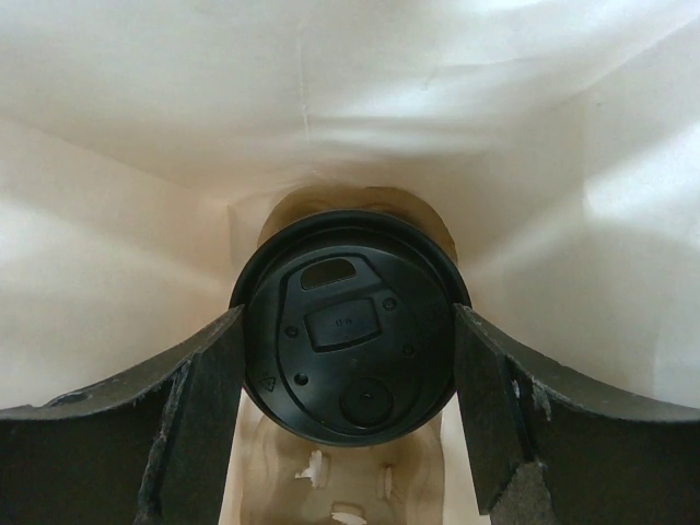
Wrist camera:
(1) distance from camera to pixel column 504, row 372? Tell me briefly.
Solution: Around 3.9 in.
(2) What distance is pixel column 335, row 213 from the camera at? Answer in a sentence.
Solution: Pixel column 335, row 213 sits about 5.9 in away.
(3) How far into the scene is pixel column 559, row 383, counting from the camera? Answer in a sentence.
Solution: The depth is 3.2 in.
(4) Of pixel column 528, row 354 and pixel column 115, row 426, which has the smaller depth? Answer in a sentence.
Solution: Pixel column 115, row 426 is nearer.
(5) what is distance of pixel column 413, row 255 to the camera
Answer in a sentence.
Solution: That's 5.7 in.
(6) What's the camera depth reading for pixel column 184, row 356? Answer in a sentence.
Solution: Its depth is about 3.9 in.
